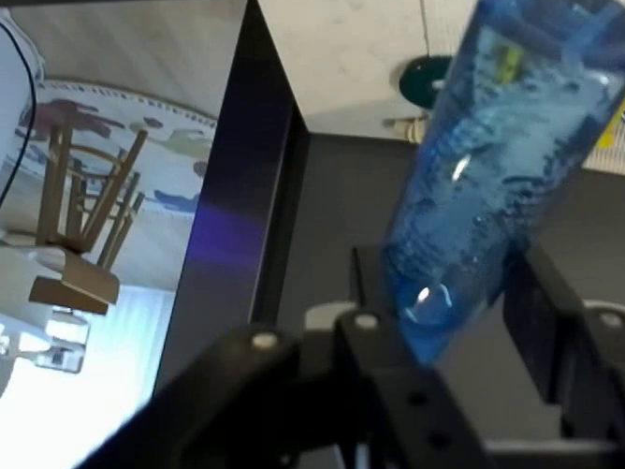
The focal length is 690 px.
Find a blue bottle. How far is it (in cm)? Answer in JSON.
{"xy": [549, 63], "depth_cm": 12.1}
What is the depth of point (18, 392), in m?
4.081
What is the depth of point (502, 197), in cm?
14.0
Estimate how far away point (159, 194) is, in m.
3.627
